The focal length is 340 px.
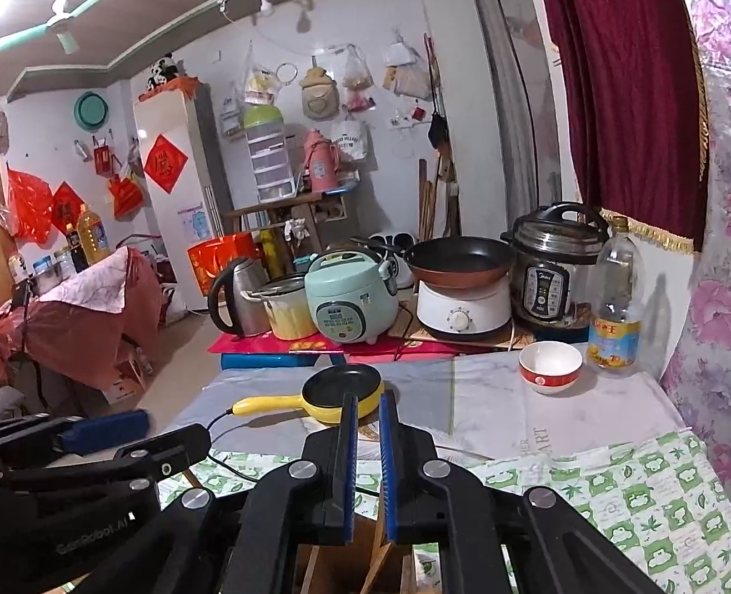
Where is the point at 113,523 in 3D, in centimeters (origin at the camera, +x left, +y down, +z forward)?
(7.0, 6.1, 5.9)

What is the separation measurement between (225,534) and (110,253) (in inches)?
77.97

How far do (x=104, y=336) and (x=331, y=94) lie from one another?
6.369 feet

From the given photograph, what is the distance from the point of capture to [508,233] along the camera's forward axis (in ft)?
2.674

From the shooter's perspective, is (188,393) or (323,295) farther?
(188,393)

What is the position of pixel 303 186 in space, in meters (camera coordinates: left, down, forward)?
(0.376, -0.676, 1.987)

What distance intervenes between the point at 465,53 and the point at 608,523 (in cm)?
218.2

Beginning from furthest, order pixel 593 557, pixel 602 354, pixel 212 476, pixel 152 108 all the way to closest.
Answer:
pixel 152 108
pixel 602 354
pixel 212 476
pixel 593 557

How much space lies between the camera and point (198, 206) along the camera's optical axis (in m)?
2.089

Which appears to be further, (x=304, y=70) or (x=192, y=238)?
(x=192, y=238)

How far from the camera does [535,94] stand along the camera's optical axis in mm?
1666

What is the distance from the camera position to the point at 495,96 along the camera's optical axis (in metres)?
1.680

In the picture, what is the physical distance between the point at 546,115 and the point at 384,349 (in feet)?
6.248

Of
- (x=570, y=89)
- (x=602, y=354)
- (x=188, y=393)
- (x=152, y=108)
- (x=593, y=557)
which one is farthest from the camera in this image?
(x=152, y=108)

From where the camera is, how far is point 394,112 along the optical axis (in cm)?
197.5

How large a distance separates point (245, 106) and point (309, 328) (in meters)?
1.947

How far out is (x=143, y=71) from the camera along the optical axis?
1966 millimetres

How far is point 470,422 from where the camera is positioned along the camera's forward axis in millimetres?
515

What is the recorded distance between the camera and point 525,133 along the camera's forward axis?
70.02 inches

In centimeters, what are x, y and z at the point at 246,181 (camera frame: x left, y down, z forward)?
(86.8, -85.0, 230.1)

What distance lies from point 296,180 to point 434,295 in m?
1.582

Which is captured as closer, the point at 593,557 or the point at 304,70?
the point at 593,557

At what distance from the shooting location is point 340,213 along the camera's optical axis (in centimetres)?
201.6
